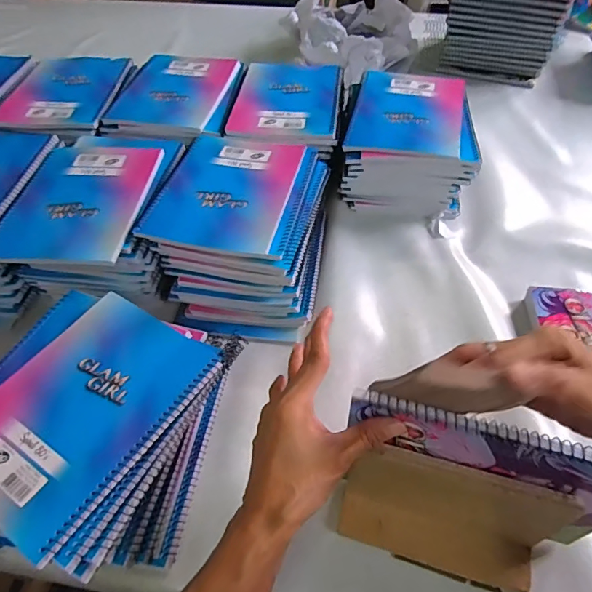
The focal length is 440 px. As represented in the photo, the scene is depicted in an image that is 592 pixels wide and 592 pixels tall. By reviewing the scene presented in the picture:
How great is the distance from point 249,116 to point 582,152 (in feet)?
1.797

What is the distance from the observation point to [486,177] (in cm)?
68.1

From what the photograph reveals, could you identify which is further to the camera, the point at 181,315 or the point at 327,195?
the point at 327,195

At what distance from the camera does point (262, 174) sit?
0.528 meters

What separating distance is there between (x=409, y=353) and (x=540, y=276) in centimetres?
22.4

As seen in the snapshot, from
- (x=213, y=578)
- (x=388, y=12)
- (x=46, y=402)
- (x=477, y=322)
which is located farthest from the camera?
(x=388, y=12)

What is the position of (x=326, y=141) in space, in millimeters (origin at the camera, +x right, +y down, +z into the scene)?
(41, -205, 584)

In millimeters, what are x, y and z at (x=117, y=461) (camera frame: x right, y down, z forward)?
(-142, 132, 350)

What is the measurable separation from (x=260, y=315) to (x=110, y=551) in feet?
0.895

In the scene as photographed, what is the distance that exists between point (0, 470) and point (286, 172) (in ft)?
1.328

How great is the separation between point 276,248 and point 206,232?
0.273 feet

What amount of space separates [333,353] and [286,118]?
334 millimetres

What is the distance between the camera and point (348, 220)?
63.7 cm

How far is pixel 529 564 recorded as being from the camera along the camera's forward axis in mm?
363

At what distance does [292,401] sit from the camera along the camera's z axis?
304mm

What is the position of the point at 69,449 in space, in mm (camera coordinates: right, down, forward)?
(-180, 122, 350)

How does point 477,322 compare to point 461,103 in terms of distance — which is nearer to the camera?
point 477,322

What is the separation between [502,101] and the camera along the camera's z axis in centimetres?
82.5

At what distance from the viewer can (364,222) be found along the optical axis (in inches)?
25.08

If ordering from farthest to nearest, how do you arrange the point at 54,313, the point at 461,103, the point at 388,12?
the point at 388,12 > the point at 461,103 > the point at 54,313

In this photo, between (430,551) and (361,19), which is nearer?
(430,551)

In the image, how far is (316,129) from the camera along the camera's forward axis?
0.591 metres

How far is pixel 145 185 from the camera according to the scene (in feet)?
1.710
